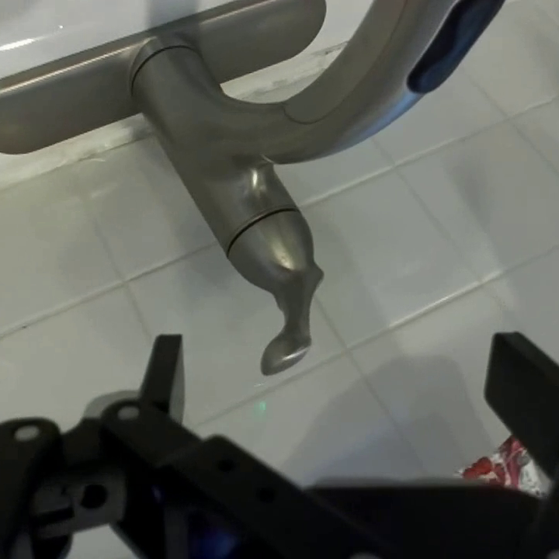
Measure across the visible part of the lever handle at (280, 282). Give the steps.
Physical span ~ 8.1 cm
Edge pixels: (261, 218), (302, 357)
Span in the image = sqrt((302 - 261)**2 + (357 - 218)**2) = 145 px
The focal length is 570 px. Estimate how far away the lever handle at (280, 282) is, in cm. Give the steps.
Depth = focal length * physical span / span in the image = 570 * 8.1 / 145 = 31.8 cm
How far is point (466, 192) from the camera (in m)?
0.427
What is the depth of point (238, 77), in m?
0.447
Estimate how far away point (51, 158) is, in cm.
42.5
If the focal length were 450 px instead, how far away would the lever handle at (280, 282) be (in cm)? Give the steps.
Depth = focal length * physical span / span in the image = 450 * 8.1 / 145 = 25.1 cm
